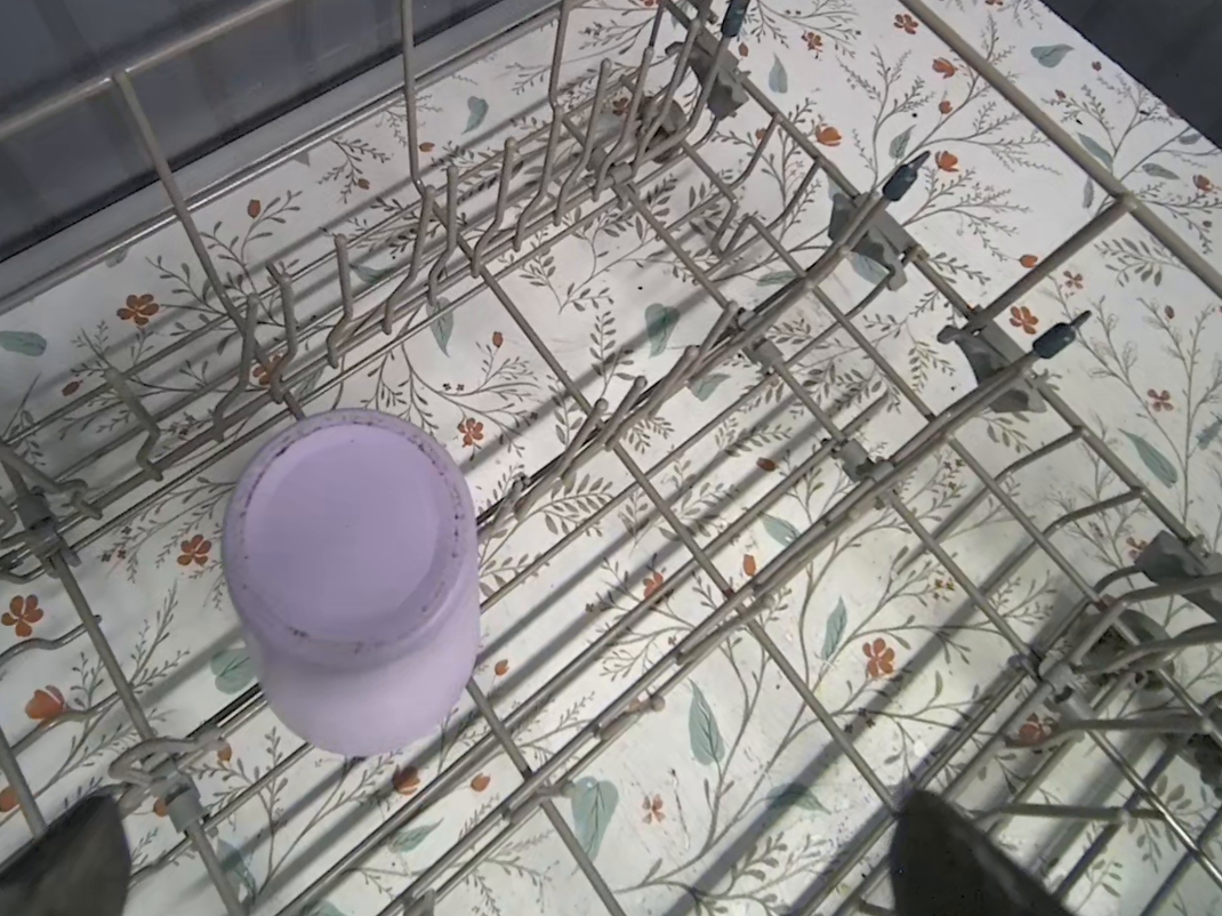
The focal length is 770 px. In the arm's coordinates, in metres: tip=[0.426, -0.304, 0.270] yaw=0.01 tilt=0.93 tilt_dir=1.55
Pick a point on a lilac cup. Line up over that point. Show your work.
Lilac cup: at (351, 519)
Spot straight below the gripper: (474, 820)
Gap right in the picture ~ -0.032 m
Gap up in the picture ~ 0.061 m
Picture right, in the arm's axes = (cos(yaw), sin(yaw)) = (cos(0.01), sin(0.01)) = (1.000, 0.010)
Picture up, in the arm's axes = (-sin(yaw), cos(yaw)) = (-0.010, 1.000)
Move = gap right * picture right + gap up * picture up = -0.032 * (1.000, 0.010) + 0.061 * (-0.010, 1.000) = (-0.033, 0.061) m
Target = tip + move = (0.426, -0.304) + (-0.033, 0.061) = (0.393, -0.243) m
Distance to move = sqrt((-0.033)**2 + 0.061**2) = 0.069 m
Lined up to begin with (within 0.02 m)? 0.069 >= 0.02, so no
